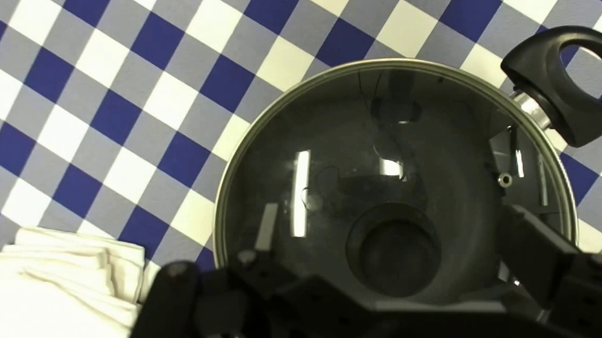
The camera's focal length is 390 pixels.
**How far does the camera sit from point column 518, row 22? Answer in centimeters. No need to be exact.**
Approx. 35cm.

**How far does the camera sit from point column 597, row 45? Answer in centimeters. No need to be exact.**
Approx. 25cm.

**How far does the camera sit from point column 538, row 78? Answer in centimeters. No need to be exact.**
Approx. 26cm.

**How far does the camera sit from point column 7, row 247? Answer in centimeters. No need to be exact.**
Approx. 41cm.

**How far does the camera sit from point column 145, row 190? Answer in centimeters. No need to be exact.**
Approx. 40cm.

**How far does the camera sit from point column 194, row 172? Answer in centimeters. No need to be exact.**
Approx. 39cm.

